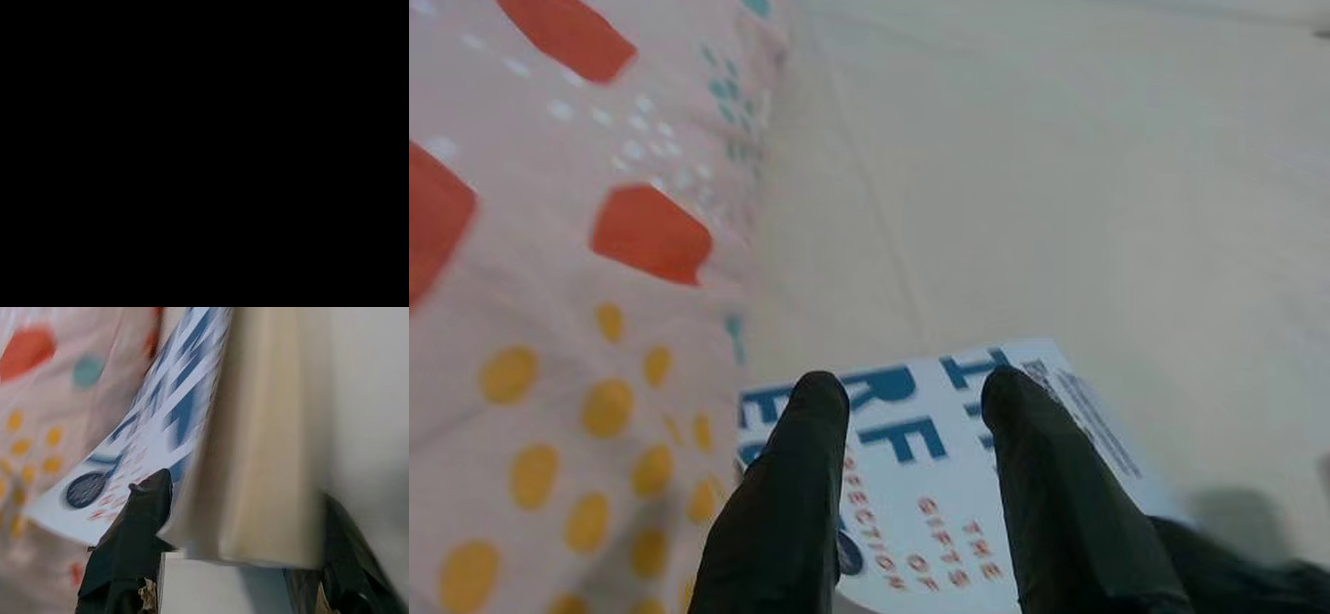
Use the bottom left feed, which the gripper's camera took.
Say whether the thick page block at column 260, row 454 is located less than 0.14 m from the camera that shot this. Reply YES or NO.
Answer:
YES
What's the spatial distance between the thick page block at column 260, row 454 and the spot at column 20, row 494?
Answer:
227 mm
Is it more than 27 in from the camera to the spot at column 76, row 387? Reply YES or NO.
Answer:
NO
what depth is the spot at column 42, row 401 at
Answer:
263 mm
